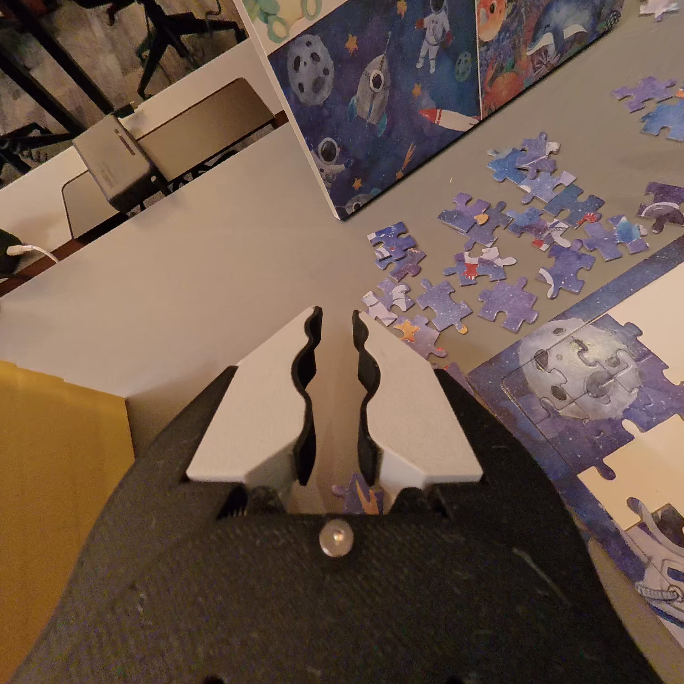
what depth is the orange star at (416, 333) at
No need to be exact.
About 8 in.
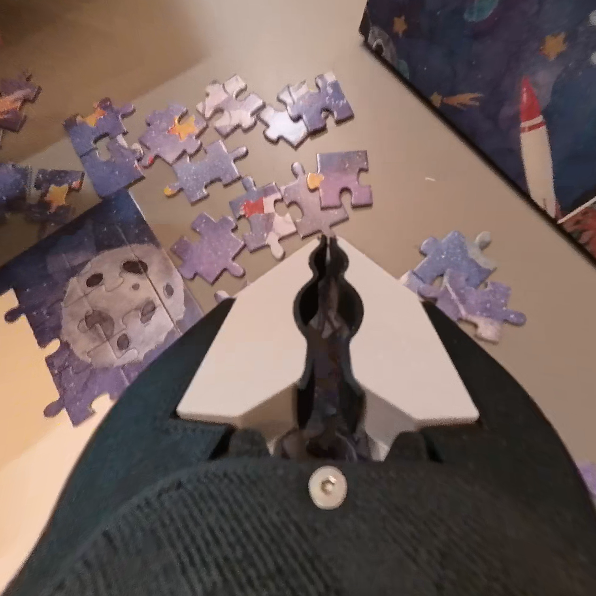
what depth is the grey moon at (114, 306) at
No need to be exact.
About 7 in.
